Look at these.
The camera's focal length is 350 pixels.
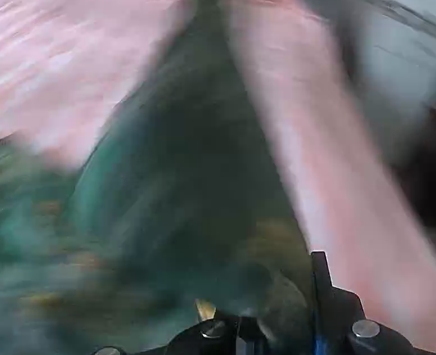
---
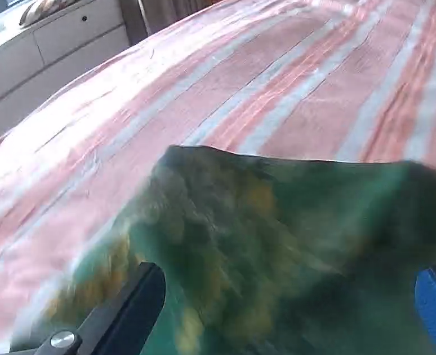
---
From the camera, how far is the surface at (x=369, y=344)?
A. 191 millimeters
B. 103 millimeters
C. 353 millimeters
A
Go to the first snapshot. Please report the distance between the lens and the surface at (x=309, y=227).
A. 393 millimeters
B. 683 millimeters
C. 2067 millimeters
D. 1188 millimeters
A
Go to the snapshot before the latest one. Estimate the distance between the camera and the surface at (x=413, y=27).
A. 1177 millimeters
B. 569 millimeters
A
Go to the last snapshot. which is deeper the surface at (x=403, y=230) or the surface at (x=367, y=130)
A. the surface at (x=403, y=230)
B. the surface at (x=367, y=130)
B
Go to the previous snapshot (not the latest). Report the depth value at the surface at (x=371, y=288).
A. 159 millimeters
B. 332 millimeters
B
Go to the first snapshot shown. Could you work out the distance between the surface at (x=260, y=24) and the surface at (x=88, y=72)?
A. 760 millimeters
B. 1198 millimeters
A
